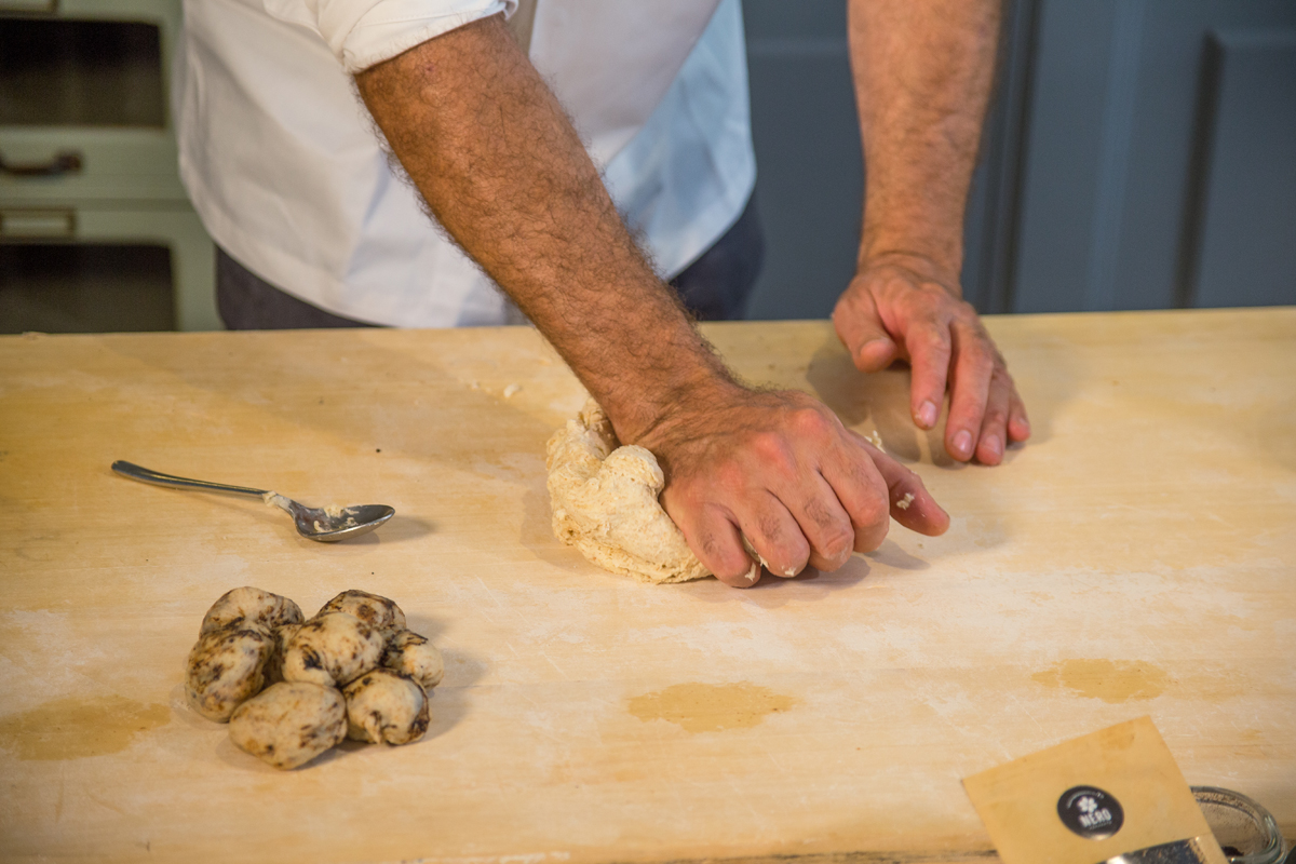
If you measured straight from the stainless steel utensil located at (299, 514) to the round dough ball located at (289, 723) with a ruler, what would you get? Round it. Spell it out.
Twenty centimetres

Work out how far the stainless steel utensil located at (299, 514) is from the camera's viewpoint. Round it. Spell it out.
Ninety-two centimetres

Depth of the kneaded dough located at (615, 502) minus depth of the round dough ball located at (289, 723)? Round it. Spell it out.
Fourteen centimetres

